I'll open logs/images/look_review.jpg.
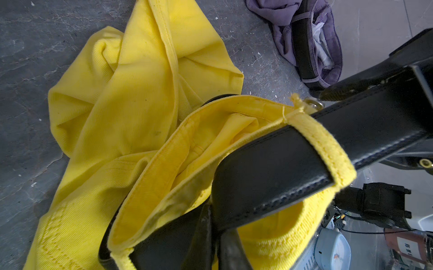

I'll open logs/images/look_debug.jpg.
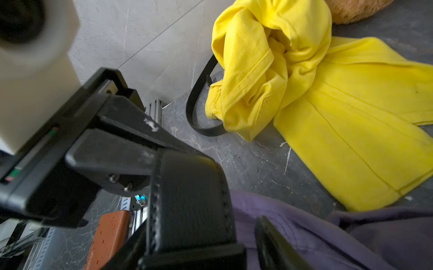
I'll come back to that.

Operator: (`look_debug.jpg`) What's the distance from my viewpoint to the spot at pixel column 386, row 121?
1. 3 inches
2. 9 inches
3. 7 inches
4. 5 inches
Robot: 2
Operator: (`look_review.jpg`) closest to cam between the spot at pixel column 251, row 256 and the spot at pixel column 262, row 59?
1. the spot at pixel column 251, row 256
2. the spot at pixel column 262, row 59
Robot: 1
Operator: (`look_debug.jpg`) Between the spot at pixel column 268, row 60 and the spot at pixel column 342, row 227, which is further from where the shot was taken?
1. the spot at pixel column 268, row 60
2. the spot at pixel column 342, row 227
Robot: 1
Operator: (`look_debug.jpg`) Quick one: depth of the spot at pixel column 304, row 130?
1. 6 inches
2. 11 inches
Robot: 2
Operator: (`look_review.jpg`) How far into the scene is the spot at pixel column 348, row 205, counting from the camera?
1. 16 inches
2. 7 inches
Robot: 1
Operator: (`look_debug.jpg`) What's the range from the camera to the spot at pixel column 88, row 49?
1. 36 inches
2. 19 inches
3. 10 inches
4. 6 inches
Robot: 2
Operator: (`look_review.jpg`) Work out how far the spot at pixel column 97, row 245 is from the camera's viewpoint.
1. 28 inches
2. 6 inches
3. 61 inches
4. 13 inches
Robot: 2
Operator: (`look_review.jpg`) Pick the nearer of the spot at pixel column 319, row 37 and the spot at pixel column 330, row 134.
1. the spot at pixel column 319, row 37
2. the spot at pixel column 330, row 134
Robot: 2
